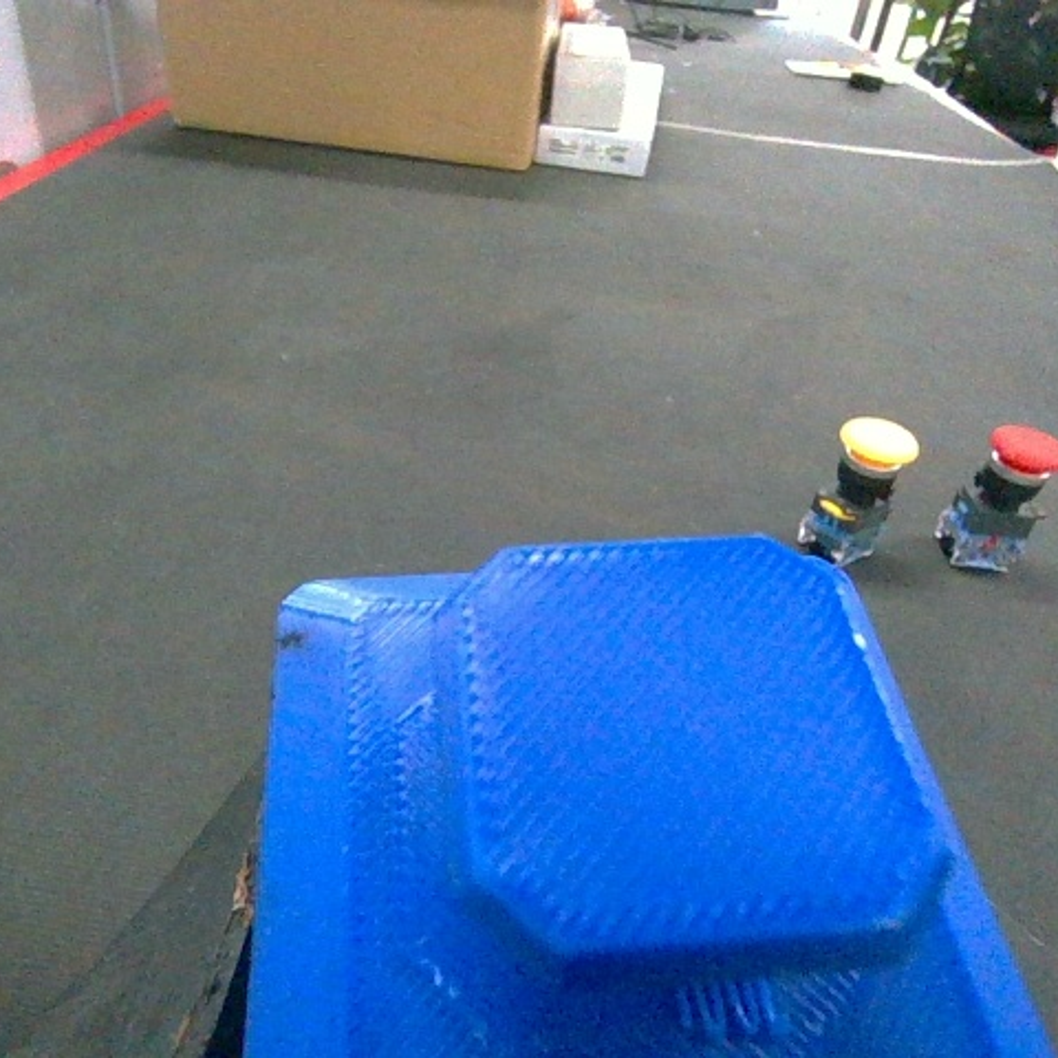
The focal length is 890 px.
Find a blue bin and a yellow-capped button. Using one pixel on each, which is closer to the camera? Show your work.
Blue bin: at (605, 799), depth ≈ 6.2 cm
Yellow-capped button: at (878, 441), depth ≈ 46.0 cm
Comparison: 6.2 < 46.0
Closer: blue bin
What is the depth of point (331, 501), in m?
0.518
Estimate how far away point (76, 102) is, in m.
1.055
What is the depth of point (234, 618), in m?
0.439
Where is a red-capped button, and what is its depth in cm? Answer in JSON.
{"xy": [1026, 450], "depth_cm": 46.6}
